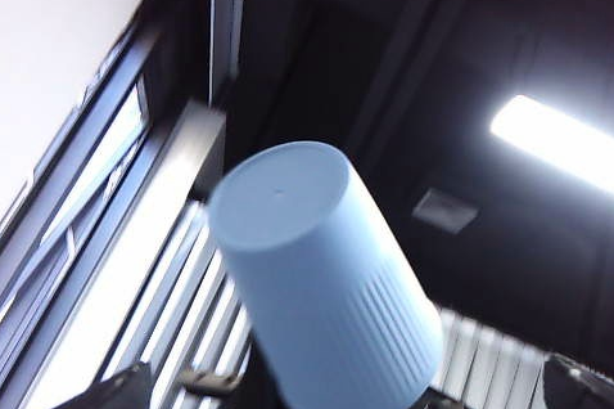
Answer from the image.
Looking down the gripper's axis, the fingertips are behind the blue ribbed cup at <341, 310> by 0.095 m.
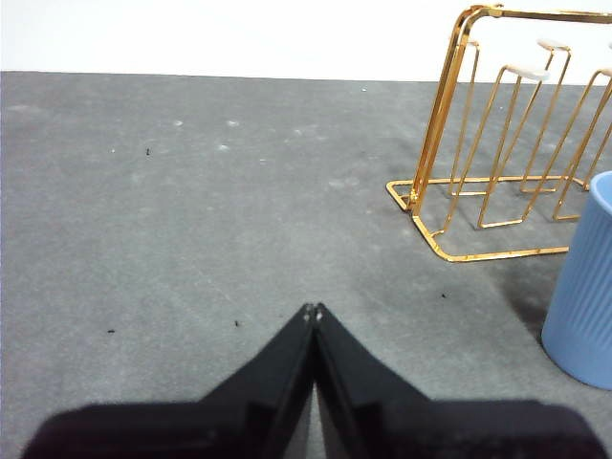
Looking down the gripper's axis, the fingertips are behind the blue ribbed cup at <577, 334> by 0.099 m.
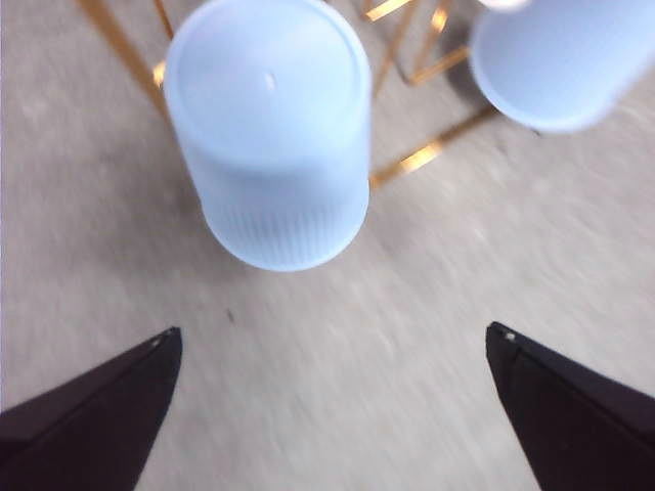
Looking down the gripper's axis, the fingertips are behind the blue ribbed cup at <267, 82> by 0.025 m.
